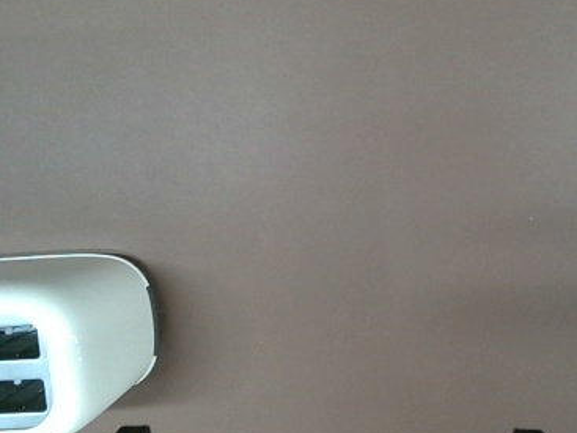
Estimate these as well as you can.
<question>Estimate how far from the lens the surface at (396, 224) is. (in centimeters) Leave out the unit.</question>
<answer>58.9</answer>
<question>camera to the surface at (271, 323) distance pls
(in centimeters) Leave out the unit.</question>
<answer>61.4</answer>
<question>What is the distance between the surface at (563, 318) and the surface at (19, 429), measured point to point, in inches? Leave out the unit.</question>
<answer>19.3</answer>
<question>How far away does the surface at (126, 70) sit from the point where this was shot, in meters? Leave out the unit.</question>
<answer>0.612</answer>
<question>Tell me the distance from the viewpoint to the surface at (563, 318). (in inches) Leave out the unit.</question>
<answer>22.6</answer>
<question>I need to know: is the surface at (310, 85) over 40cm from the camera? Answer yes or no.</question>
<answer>yes</answer>
